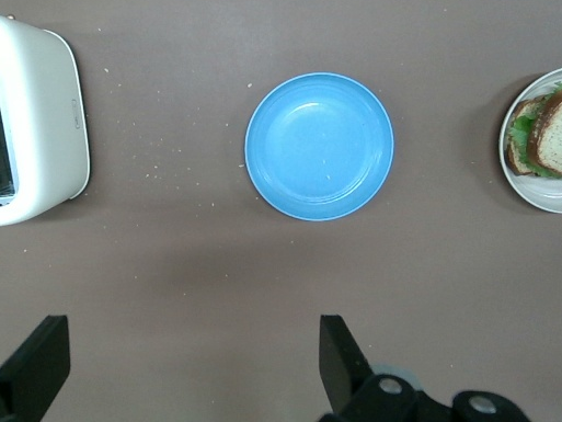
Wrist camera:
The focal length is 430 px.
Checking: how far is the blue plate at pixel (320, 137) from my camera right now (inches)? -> Somewhere near 22.9 inches.
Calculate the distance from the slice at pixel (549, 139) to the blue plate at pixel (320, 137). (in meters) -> I'd say 0.273 meters.
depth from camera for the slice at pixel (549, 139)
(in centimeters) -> Roughly 51.2 centimeters from the viewpoint.
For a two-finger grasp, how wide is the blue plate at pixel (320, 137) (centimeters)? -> It measures about 19.6 centimeters.
